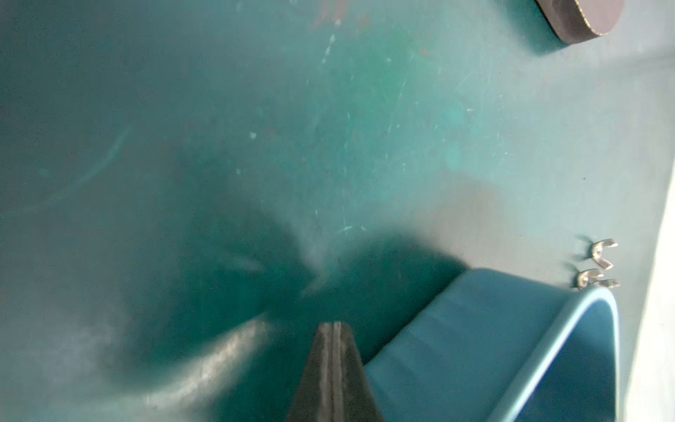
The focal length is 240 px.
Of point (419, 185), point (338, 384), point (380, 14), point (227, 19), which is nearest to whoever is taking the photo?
point (338, 384)

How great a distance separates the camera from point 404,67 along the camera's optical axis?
12.4 centimetres

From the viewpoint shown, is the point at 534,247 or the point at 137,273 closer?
the point at 137,273

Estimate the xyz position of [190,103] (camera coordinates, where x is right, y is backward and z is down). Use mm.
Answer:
(-51, -83, -34)

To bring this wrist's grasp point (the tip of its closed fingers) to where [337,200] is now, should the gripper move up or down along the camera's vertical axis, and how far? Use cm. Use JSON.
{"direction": "up", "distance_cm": 5.3}

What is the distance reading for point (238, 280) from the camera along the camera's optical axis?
3.82 inches

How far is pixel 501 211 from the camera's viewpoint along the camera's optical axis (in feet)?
0.590

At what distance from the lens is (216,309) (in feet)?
0.310

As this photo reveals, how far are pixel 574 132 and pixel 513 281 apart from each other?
187 mm

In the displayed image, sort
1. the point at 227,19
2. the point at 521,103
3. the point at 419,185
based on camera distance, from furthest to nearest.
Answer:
the point at 521,103 > the point at 419,185 > the point at 227,19

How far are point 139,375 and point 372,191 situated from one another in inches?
4.61

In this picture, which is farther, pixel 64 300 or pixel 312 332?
pixel 312 332

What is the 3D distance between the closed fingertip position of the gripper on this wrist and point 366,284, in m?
0.039

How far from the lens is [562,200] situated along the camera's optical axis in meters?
0.225

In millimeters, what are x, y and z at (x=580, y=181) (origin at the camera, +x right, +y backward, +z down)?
(249, -239, -23)

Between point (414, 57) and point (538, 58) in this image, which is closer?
point (414, 57)

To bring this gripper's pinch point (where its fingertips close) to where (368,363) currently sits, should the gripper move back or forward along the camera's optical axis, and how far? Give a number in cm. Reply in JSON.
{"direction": "forward", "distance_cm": 3.1}

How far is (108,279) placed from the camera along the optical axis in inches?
3.07

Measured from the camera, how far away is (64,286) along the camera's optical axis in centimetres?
7.3

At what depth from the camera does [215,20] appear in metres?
0.084

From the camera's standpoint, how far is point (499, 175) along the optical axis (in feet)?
0.571

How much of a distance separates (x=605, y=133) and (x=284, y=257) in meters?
0.369

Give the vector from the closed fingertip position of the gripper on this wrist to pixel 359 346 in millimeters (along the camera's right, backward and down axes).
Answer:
(13, -35, 22)

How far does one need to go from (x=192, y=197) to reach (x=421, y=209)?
0.117 metres

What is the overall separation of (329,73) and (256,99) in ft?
0.116

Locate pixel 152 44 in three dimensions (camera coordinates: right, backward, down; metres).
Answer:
(-0.060, -0.077, -0.049)

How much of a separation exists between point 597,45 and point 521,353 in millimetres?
298
